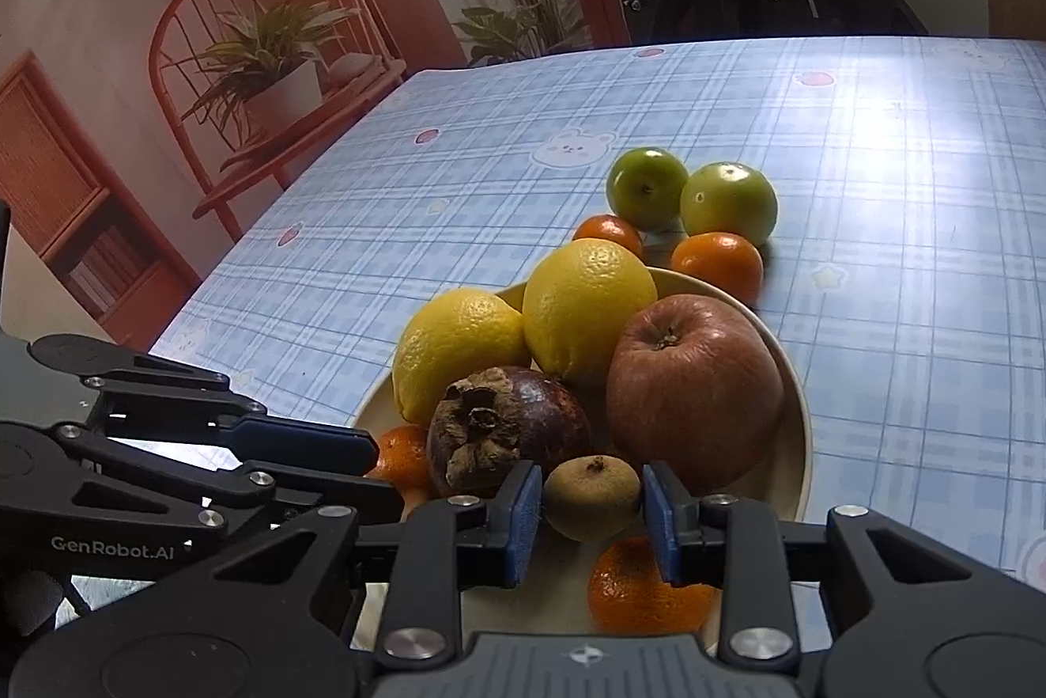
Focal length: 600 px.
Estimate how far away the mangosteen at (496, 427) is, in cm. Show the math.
Physical size ≈ 5.0 cm
Edges: (427, 457), (572, 396)
Size in the image = √((572 − 427)² + (457 − 396)²) = 157 px
Distance = focal length × physical size ÷ size in the image = 600 × 5.0 ÷ 157 = 19.1 cm
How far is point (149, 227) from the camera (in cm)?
76.8
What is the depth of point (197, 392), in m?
0.163
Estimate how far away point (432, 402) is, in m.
0.223
